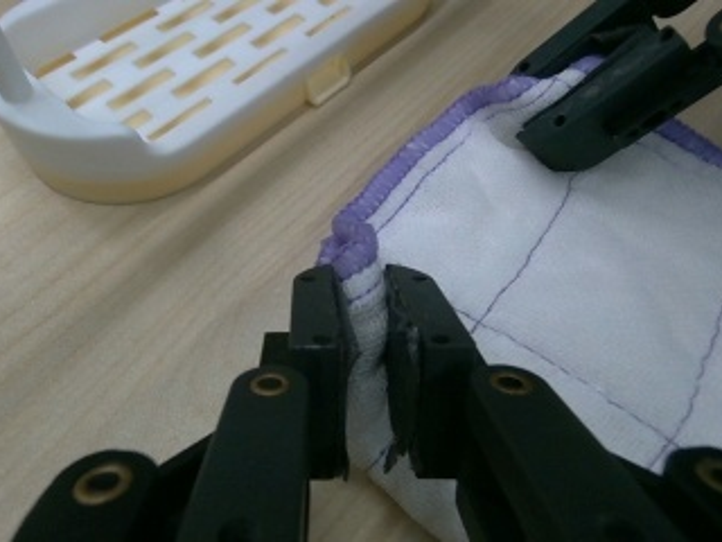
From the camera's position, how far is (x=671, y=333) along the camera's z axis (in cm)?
10.8

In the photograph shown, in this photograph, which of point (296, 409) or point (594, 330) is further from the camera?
point (594, 330)

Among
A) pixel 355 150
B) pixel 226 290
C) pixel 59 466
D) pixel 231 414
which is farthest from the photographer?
pixel 355 150

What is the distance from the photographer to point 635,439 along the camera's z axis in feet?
0.312

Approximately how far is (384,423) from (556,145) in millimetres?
76

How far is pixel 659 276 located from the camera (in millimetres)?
117

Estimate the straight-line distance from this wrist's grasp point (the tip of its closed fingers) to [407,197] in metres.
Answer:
0.029

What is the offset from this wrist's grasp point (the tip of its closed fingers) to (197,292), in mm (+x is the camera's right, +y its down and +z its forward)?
(-41, -2, 6)

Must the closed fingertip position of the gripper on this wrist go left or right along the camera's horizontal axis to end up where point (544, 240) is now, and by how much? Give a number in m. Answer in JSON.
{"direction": "right", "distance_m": 0.043}

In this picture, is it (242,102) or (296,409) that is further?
(242,102)

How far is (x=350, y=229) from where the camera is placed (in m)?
0.110

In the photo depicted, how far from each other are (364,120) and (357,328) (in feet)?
0.280

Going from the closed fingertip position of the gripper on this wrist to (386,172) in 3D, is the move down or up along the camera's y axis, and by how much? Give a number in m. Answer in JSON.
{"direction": "up", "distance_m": 0.032}

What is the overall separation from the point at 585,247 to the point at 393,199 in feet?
0.150

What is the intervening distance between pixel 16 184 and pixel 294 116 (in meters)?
0.083

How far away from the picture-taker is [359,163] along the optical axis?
147 millimetres

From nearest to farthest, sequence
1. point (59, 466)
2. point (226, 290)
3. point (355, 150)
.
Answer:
point (59, 466), point (226, 290), point (355, 150)

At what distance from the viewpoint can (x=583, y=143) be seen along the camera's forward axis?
118 mm

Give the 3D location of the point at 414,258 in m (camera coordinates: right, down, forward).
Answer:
(0.012, -0.003, 0.112)

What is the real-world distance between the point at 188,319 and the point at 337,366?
5.9 centimetres

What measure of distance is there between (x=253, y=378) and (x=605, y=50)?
0.108 metres

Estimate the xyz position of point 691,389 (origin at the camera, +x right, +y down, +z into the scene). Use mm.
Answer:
(65, 24, 102)

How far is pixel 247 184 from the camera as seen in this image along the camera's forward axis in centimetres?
13.8

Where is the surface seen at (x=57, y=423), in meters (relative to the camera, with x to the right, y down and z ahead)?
(-0.066, 0.033, 0.100)

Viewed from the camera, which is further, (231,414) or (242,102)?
(242,102)

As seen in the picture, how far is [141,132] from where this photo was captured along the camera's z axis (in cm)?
12.7

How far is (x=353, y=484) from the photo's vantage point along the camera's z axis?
9.3 centimetres
